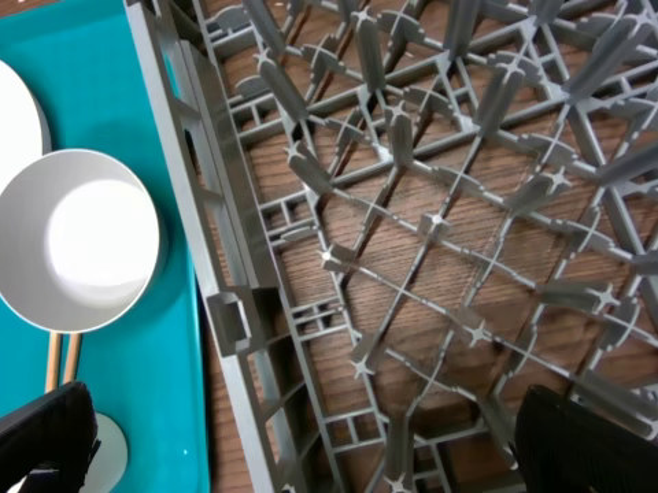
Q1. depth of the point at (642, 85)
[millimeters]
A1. 266 mm

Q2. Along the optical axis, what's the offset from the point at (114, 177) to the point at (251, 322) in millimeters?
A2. -75 mm

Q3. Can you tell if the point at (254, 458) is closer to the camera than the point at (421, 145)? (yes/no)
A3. yes

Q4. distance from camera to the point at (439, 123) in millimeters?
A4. 288 mm

